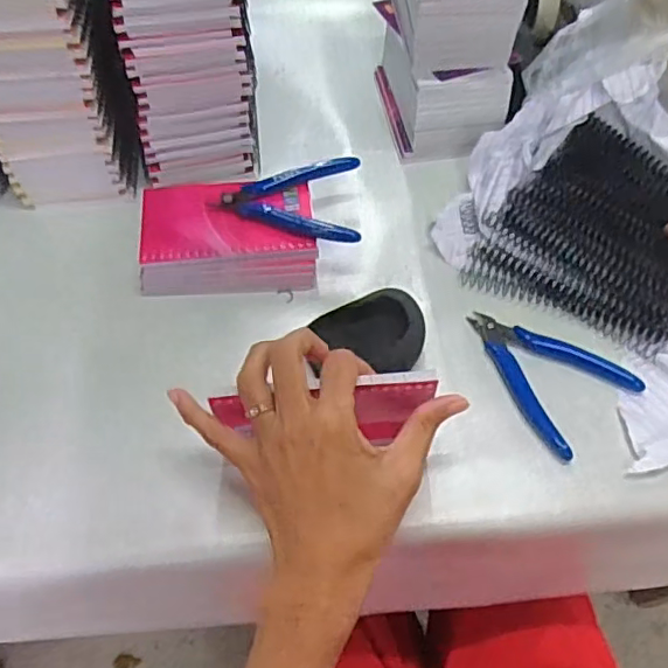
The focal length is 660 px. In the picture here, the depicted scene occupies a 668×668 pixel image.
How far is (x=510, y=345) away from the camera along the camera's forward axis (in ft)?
1.558

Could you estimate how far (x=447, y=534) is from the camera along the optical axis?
1.348ft

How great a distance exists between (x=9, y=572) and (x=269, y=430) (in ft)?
0.614

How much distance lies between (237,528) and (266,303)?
0.170 m

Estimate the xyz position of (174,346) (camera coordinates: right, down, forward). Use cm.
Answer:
(-11.5, 0.9, 48.0)

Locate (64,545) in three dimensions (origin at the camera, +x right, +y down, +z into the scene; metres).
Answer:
(-0.163, 0.128, 0.402)

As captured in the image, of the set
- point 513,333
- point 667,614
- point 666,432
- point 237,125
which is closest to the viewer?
point 666,432

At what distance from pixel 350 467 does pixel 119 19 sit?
33.8 centimetres

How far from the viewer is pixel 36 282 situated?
504mm

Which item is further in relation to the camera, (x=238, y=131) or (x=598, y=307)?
(x=238, y=131)

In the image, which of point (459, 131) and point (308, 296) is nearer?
point (308, 296)

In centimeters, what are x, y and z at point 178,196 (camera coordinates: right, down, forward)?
(-12.1, -10.6, 51.5)

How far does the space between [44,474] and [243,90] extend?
312mm

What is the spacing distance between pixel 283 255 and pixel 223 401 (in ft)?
0.484

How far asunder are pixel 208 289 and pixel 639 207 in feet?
1.133

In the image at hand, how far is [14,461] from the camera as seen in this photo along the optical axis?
42.7 centimetres

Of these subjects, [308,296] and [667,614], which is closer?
[308,296]

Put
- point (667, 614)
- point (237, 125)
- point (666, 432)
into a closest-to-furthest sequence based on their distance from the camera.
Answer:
point (666, 432), point (237, 125), point (667, 614)

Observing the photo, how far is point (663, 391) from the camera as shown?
45.2 centimetres

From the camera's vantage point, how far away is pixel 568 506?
0.418 meters

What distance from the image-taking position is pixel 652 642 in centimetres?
108.6

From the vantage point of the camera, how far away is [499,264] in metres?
0.511

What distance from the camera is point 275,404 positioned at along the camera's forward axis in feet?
1.177
